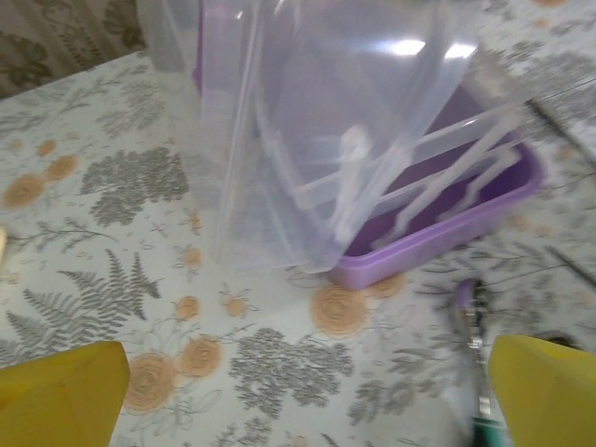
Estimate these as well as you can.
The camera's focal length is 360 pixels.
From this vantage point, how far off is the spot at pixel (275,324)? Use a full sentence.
Relative to the camera, the spot at pixel (275,324) sits at a depth of 0.269m.
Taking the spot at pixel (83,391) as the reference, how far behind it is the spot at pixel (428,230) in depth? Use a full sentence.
Relative to the camera, the spot at pixel (428,230) is deeper than the spot at pixel (83,391) by 0.131m.
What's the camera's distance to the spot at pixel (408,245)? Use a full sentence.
Looking through the camera, the spot at pixel (408,245) is about 0.208m away.
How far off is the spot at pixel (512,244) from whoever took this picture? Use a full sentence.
Measured from the camera, the spot at pixel (512,244) is 0.281m away.
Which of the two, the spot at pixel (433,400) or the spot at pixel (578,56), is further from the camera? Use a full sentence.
Of the spot at pixel (433,400) and the spot at pixel (578,56), the one sitting further away is the spot at pixel (578,56).
